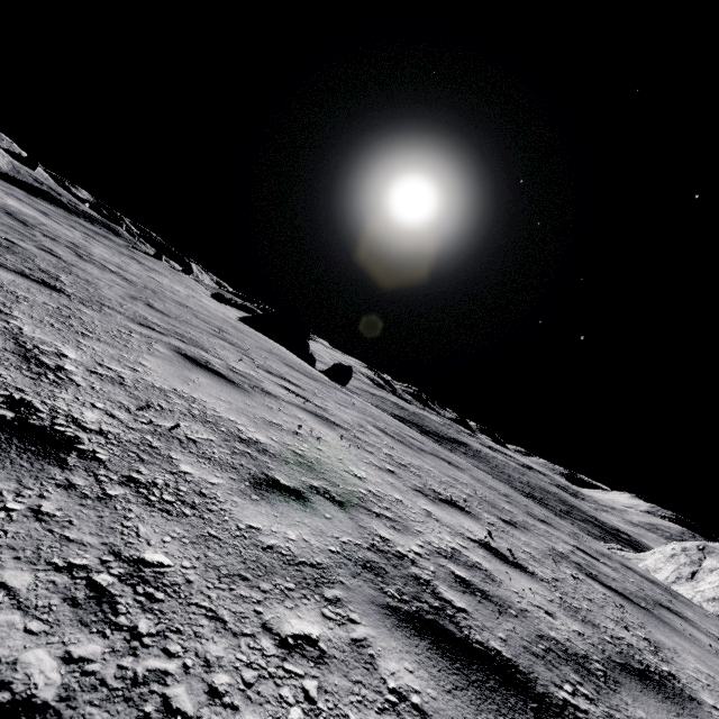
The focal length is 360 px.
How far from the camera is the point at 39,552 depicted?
106 cm

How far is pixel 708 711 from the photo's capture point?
2398 millimetres

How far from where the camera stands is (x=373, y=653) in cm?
134

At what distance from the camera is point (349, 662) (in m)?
1.24

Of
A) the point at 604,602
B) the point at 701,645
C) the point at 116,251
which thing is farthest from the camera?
the point at 116,251

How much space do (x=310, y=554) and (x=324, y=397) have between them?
20.0 ft

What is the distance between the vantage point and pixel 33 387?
1964 millimetres

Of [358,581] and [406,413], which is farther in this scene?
[406,413]

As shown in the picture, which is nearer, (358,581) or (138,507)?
(138,507)

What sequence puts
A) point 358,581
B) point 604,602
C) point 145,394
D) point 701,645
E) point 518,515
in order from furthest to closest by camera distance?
point 518,515
point 701,645
point 604,602
point 145,394
point 358,581

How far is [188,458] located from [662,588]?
32.0ft

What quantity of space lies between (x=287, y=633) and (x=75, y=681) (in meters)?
0.61

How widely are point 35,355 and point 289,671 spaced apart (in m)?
2.50

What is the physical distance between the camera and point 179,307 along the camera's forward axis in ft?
34.4

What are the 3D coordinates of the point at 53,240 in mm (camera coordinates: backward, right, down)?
(-10641, -9061, -3508)

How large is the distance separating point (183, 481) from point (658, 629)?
16.4 feet

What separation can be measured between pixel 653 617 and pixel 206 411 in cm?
548

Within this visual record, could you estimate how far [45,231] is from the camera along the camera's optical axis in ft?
40.4

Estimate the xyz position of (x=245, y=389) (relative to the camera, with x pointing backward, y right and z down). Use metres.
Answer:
(-4.53, -1.44, 0.37)

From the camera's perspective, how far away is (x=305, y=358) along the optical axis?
35.8 metres

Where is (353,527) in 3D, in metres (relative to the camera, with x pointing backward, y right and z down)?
(-2.28, -0.04, 1.06)

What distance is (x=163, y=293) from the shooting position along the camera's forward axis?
40.4 ft

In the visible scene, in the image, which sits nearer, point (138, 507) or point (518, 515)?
point (138, 507)
